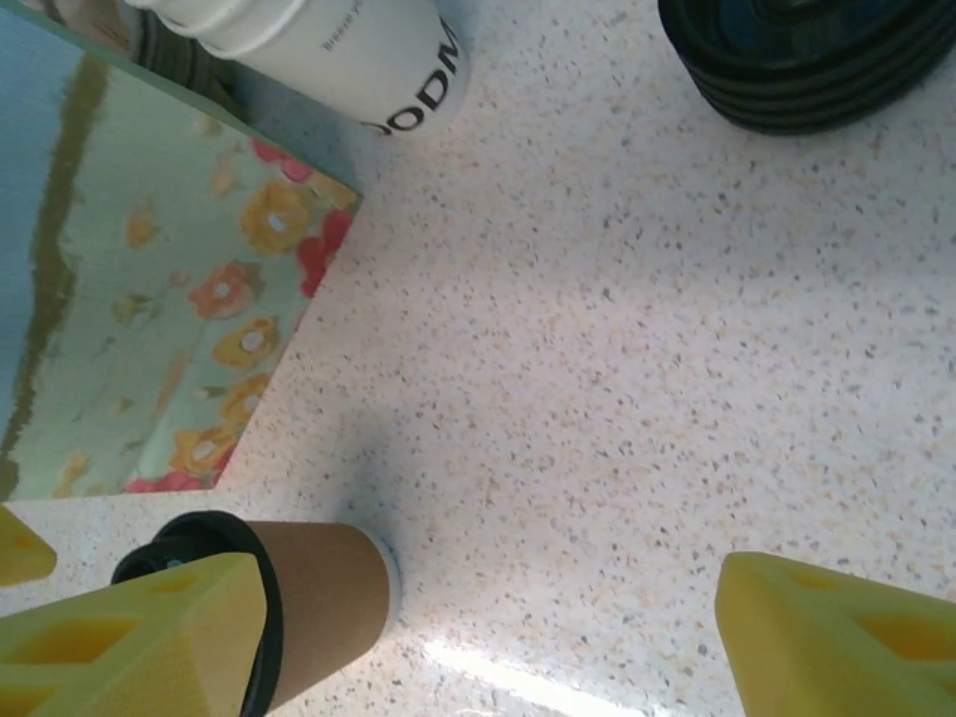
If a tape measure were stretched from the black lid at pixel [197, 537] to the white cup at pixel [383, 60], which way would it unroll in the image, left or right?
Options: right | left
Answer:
right
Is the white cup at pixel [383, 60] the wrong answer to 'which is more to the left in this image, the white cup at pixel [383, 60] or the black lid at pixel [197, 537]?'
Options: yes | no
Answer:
yes
